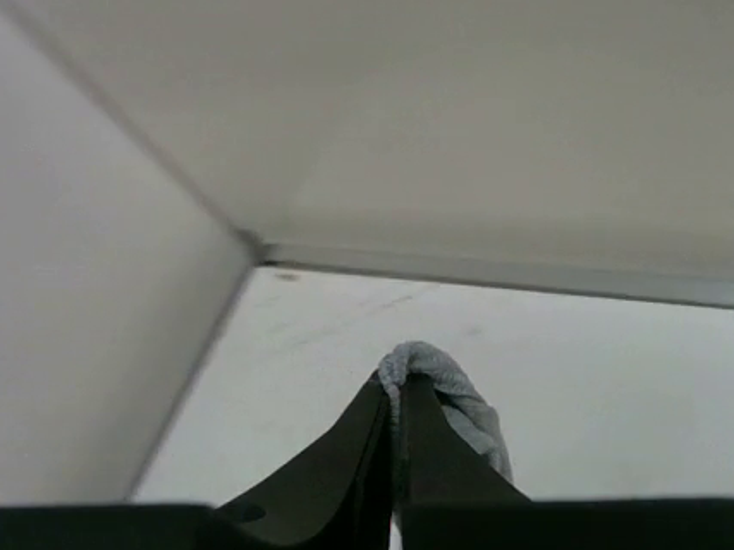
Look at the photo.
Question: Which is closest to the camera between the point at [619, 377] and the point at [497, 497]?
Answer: The point at [497, 497].

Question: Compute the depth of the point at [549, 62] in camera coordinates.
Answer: 15.3 inches.

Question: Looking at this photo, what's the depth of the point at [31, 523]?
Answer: 1.4 inches.

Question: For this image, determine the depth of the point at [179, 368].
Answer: 31.7 inches.

